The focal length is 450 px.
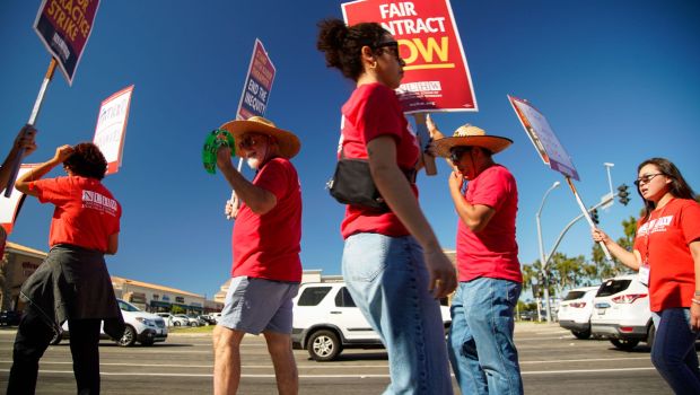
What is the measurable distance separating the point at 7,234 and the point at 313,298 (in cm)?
766

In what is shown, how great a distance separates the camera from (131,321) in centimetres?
1377

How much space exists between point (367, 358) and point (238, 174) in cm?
843

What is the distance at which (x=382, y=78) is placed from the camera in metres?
1.87

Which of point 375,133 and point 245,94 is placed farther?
point 245,94

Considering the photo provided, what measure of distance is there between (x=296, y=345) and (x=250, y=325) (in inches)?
322

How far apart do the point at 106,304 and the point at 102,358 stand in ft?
24.5

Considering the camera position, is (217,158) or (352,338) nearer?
(217,158)

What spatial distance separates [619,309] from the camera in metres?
10.1

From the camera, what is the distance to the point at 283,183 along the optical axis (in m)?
2.91

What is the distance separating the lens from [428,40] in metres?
3.30

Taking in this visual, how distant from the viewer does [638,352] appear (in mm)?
9633

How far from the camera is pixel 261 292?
9.16ft

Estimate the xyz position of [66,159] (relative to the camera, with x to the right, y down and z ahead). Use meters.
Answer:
(-2.15, -0.29, 3.39)

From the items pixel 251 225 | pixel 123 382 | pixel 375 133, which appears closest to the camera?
pixel 375 133

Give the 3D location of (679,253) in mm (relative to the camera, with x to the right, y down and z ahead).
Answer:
(2149, 365, 2930)

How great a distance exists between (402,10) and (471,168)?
130 cm

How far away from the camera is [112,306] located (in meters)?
3.25

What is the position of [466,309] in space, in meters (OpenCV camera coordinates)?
(0.71, 0.68, 2.73)

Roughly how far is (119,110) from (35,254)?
64238 mm

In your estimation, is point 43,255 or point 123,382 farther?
point 43,255

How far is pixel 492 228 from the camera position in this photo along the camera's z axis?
111 inches

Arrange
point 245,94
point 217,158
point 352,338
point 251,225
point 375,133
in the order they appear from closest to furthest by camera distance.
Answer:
1. point 375,133
2. point 217,158
3. point 251,225
4. point 245,94
5. point 352,338
